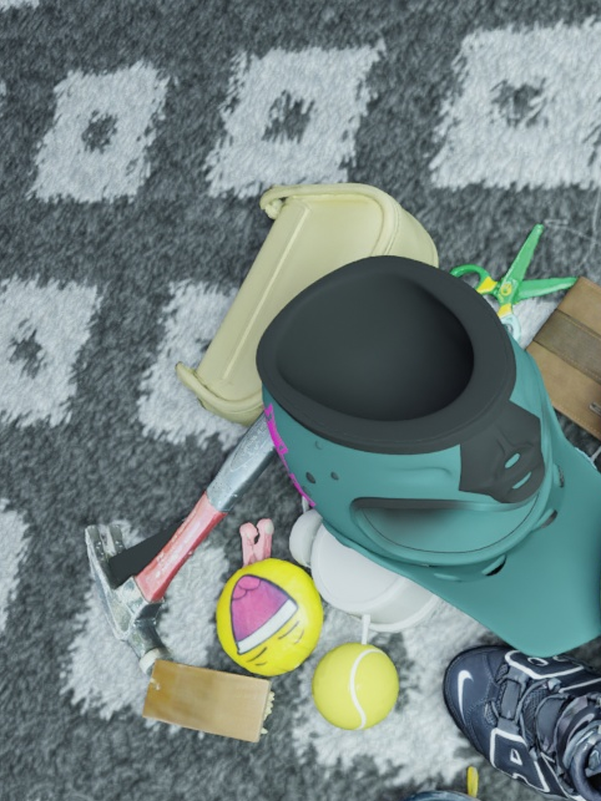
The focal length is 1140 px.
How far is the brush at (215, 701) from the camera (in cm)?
92.8
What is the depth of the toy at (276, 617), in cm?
92.0
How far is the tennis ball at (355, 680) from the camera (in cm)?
85.8
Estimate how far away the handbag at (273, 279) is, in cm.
97.5
